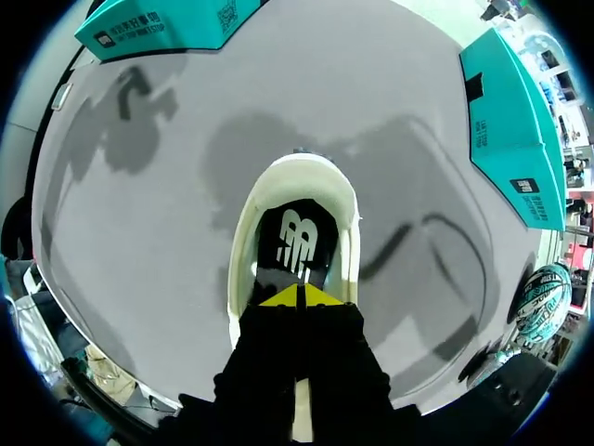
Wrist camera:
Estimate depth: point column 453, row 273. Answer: 21.6 centimeters
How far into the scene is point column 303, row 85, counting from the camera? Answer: 19.1 centimeters
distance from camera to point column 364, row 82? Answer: 19.7 centimeters
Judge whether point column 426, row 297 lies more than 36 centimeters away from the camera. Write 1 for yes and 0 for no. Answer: 0
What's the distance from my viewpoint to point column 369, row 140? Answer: 19.9 centimeters
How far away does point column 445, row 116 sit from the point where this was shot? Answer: 20.8 centimeters
